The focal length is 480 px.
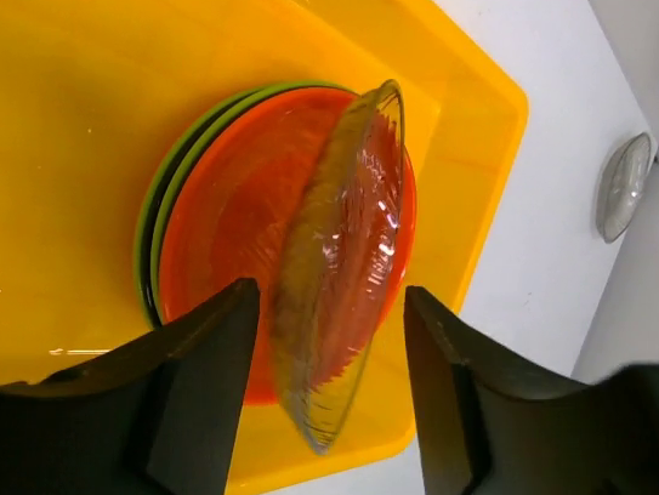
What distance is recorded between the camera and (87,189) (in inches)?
7.64

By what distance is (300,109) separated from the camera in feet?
0.64

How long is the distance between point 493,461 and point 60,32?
19.3cm

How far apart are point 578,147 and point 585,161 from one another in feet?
0.12

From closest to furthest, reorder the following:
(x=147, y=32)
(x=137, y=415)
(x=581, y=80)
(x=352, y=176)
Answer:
(x=137, y=415)
(x=352, y=176)
(x=147, y=32)
(x=581, y=80)

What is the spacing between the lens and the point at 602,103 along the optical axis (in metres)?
0.52

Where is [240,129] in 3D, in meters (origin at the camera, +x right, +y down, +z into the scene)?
(-0.033, -0.044, 0.179)

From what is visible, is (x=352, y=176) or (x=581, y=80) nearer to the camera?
(x=352, y=176)

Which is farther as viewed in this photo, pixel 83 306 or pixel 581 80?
pixel 581 80

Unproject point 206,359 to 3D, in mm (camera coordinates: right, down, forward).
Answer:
(-26, 24, 103)

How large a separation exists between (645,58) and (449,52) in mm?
398

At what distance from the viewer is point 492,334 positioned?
19.67 inches

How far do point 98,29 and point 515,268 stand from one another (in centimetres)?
43.3

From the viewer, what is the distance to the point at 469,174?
30.7 centimetres

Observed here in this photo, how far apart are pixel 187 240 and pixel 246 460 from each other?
125mm

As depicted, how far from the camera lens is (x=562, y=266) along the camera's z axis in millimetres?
583

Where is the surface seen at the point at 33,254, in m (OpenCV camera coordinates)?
(-0.115, 0.003, 0.188)

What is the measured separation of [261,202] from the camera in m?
0.19

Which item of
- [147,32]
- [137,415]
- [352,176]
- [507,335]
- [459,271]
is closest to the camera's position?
[137,415]

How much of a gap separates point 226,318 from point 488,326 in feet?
1.39

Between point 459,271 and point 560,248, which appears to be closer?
point 459,271

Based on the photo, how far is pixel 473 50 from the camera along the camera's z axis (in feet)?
0.79

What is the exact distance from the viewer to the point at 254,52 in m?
0.22
